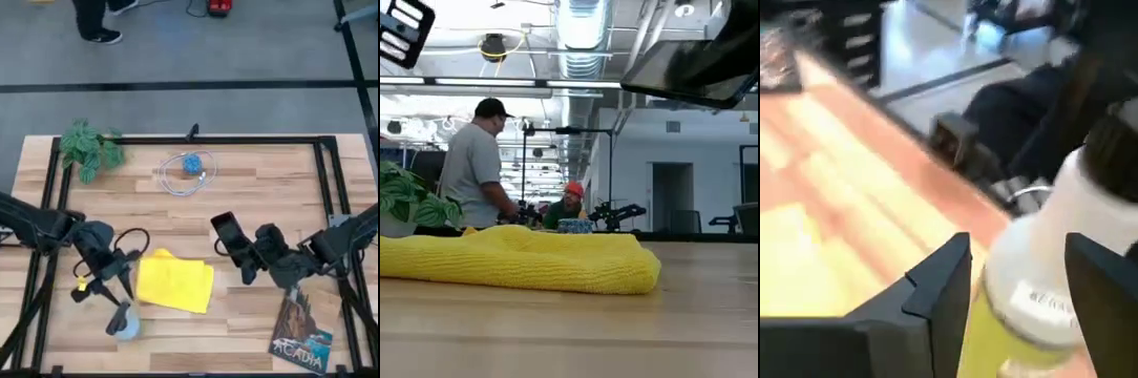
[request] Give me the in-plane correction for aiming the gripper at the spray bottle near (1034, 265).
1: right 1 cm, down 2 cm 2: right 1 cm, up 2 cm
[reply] 1: right 1 cm, down 2 cm
